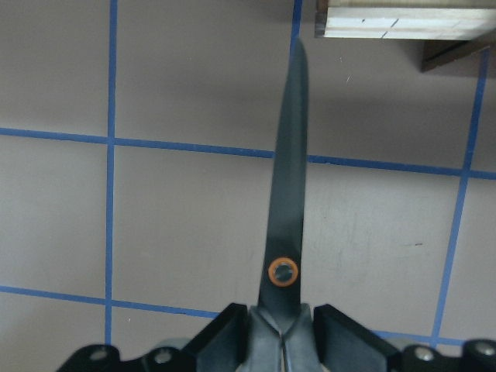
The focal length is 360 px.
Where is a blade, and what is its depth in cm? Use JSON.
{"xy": [280, 301], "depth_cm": 13.4}
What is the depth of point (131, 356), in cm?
55.0
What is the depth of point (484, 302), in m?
0.498
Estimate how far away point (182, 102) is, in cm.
48.3
